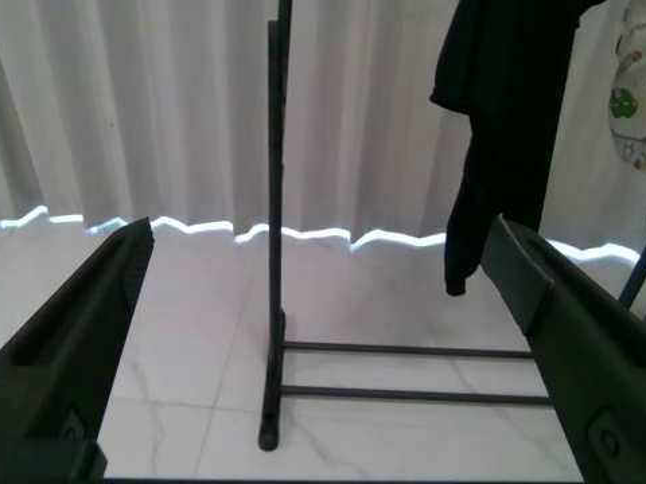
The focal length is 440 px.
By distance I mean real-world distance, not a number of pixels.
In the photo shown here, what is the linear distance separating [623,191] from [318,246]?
1.030 m

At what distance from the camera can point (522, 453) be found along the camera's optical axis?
909 mm

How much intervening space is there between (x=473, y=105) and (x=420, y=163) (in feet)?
2.395

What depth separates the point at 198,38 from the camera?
1251 mm

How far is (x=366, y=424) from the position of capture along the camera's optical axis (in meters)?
0.929

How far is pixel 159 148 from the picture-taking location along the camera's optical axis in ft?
4.713

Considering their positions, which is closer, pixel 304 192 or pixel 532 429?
pixel 532 429

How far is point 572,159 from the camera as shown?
1490 mm

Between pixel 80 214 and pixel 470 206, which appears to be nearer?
pixel 470 206

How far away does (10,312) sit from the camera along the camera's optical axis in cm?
110.0

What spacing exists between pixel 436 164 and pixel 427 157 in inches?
1.56

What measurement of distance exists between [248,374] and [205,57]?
3.019 ft

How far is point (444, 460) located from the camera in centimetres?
87.9

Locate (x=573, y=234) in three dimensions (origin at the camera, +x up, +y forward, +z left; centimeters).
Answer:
(2.6, 162.2, -88.1)

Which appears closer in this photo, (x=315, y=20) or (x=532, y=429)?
(x=532, y=429)

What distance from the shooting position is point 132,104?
1344 mm

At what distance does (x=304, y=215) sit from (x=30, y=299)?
89.4 cm

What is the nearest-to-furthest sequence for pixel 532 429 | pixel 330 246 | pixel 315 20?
pixel 532 429, pixel 315 20, pixel 330 246

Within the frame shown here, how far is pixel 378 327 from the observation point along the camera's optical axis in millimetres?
1201

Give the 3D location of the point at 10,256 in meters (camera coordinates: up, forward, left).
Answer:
(-0.045, 1.306, 0.999)

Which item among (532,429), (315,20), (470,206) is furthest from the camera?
(315,20)

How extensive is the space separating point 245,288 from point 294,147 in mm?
492

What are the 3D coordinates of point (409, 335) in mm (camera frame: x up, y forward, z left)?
(-248, 1185, -227)
